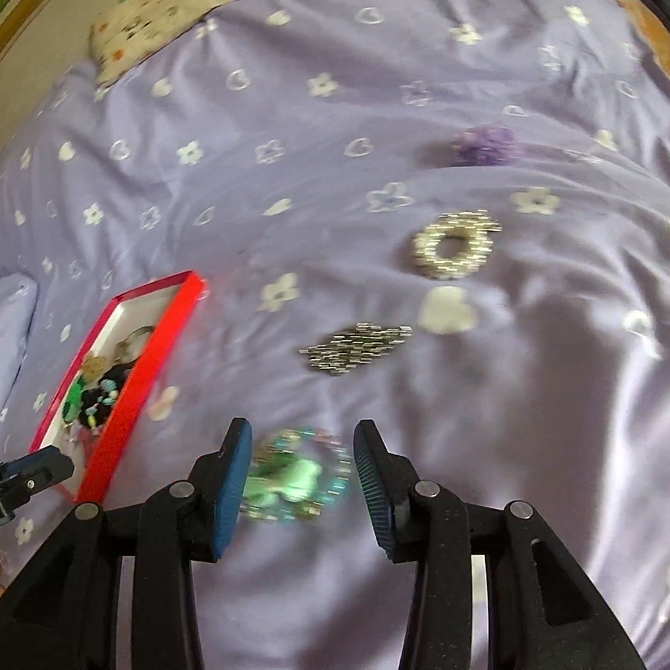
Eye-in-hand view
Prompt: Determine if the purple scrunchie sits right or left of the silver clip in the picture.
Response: Right.

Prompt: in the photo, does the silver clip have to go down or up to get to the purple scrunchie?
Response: Up.

